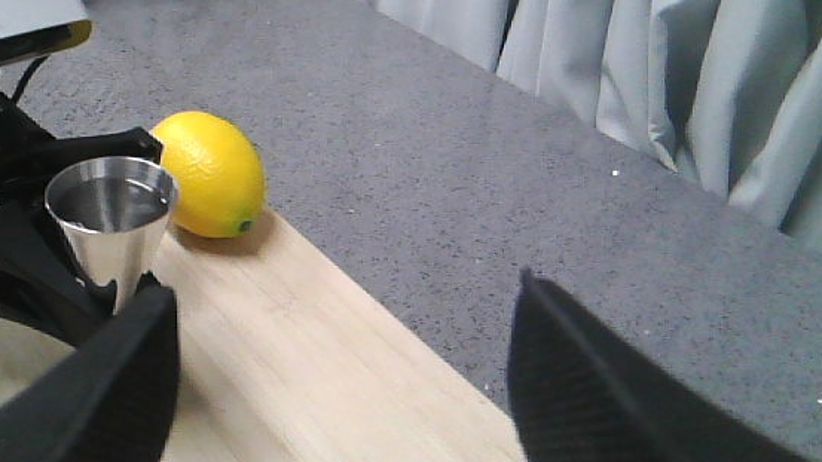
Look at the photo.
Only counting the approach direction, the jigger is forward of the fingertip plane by 16.1 cm.
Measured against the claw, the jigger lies left.
